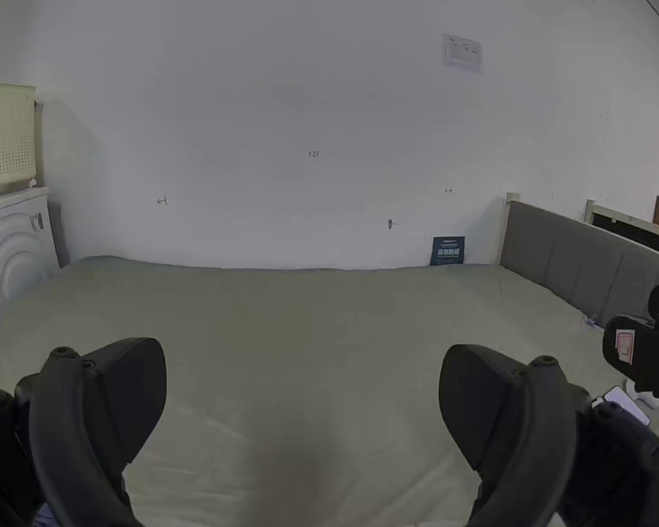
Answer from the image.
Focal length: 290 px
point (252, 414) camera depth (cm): 49.2
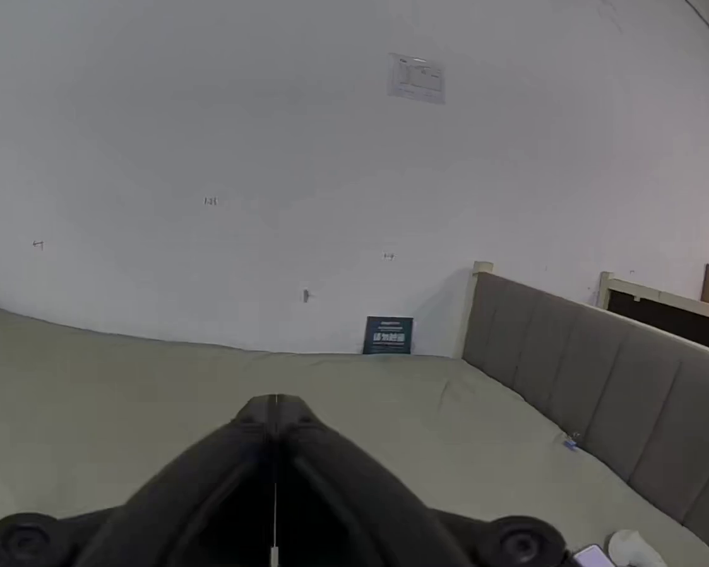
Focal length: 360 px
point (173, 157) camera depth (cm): 97.5
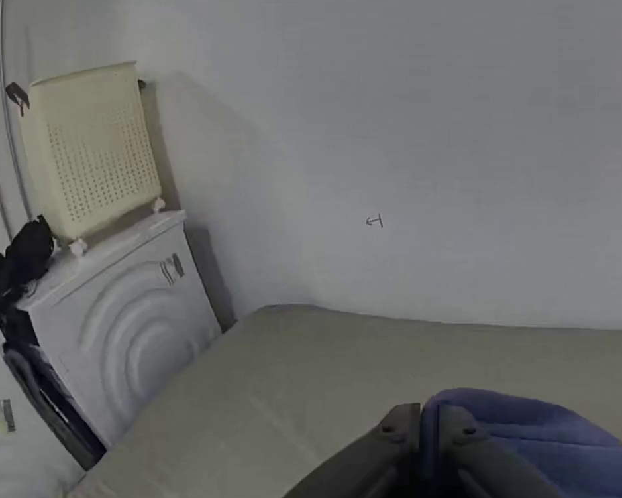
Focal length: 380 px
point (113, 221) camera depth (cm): 107.8
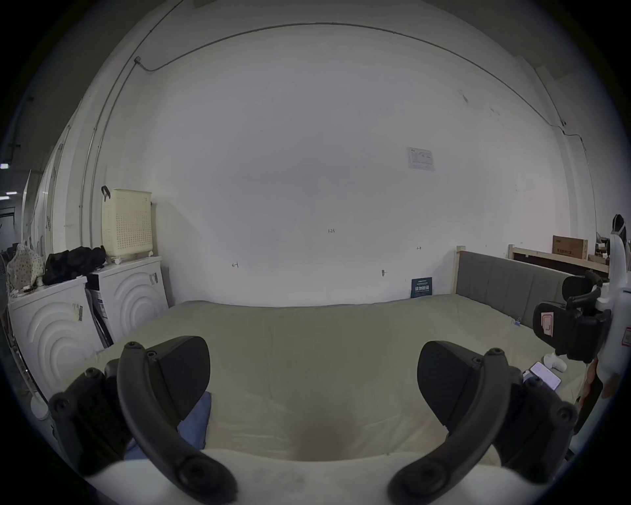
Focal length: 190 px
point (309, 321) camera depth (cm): 91.3
